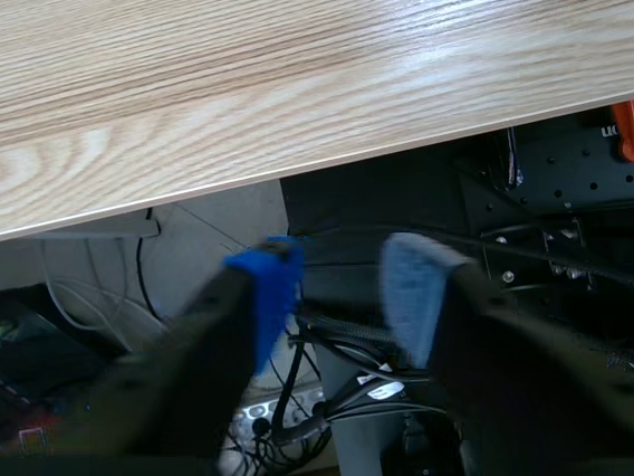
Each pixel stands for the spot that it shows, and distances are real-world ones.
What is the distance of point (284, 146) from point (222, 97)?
0.105 feet

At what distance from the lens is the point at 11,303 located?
2.623ft

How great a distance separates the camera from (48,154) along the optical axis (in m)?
0.18

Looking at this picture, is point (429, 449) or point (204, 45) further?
point (429, 449)

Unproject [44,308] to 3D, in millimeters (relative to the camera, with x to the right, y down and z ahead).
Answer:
(-522, 136, 821)

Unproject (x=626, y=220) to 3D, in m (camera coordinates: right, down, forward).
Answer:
(0.227, -0.013, 0.323)

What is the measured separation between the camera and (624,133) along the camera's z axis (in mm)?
362

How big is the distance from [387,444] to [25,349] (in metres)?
0.73

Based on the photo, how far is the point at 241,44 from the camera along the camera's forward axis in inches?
6.86

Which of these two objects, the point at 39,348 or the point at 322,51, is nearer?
the point at 322,51

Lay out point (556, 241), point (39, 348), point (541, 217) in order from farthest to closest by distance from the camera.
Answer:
point (39, 348) → point (541, 217) → point (556, 241)

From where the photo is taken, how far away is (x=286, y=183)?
0.39m

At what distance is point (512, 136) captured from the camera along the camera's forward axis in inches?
13.66

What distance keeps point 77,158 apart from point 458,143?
30.4 centimetres

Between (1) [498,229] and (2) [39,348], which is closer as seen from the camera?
(1) [498,229]

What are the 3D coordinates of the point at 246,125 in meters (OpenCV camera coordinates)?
(-0.028, -0.045, 0.174)

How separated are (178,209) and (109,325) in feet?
0.90

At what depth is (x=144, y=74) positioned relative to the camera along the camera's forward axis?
17.6 centimetres

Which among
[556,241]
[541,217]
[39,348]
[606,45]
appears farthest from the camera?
[39,348]

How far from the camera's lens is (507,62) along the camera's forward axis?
0.17m

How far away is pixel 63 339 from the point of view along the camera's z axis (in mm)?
795

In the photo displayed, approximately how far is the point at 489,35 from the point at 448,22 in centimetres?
1.6

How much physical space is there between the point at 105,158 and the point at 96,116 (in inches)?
0.70
